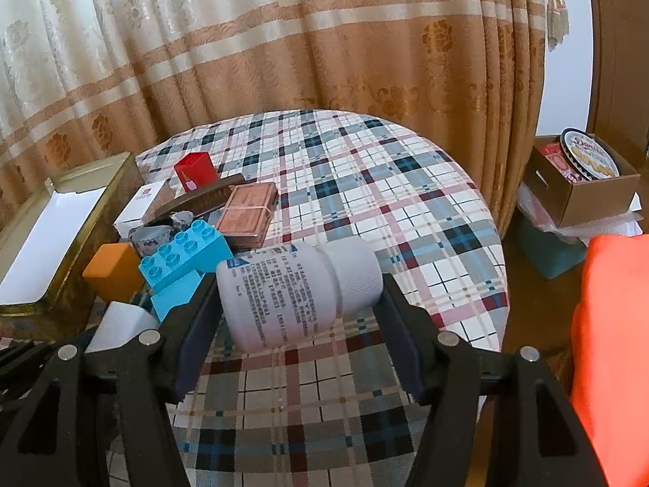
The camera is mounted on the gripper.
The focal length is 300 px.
A vertical partition drawn in the image halfway between the orange block at (113, 275) and the pill bottle at (281, 294) splits the picture in two. Which part holds the pill bottle at (281, 294): right or left?
right
Is it false that the pill bottle at (281, 294) is closer to the camera than the blue toy brick at (175, 294)?
no
If you walked around to the far side and faced the camera, would the pill bottle at (281, 294) be on your right or left relative to the blue toy brick at (175, 294)?
left
For the pill bottle at (281, 294) and the orange block at (113, 275) to be equally far from the camera by moving only the orange block at (113, 275), should the orange block at (113, 275) go toward the camera or away from the camera?
toward the camera
Should the camera swing left or right to bring the orange block at (113, 275) toward the centre of the view?
left
